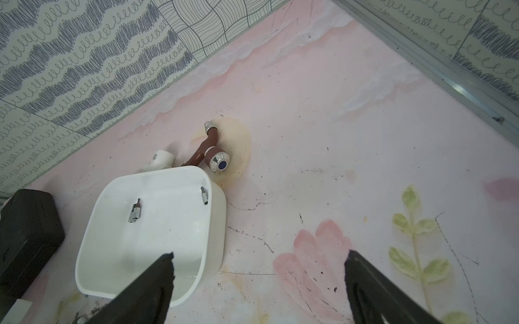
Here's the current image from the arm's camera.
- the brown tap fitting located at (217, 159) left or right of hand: Left
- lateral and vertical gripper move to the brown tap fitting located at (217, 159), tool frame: 0.068 m left, 0.048 m down
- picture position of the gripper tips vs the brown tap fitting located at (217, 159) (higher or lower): Lower
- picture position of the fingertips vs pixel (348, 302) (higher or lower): Higher
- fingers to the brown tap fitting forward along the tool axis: 0.205 m
